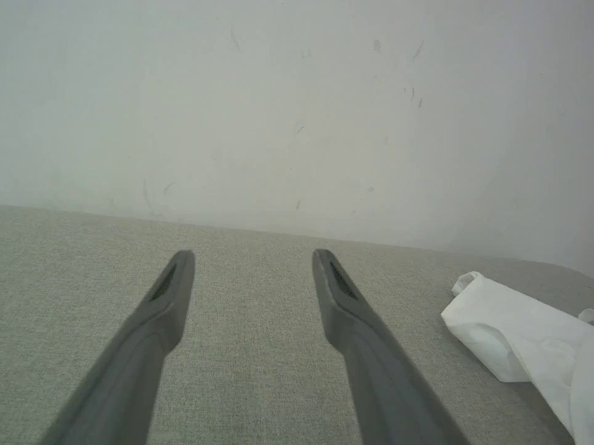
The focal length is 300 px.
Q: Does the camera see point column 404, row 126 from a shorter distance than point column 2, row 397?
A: no
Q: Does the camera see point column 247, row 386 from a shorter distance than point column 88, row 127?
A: yes
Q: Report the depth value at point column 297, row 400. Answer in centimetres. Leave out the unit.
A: 20.1
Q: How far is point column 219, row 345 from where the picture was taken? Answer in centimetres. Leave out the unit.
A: 22.1
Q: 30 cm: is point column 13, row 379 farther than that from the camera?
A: no
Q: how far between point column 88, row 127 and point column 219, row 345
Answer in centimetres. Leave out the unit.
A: 39.8
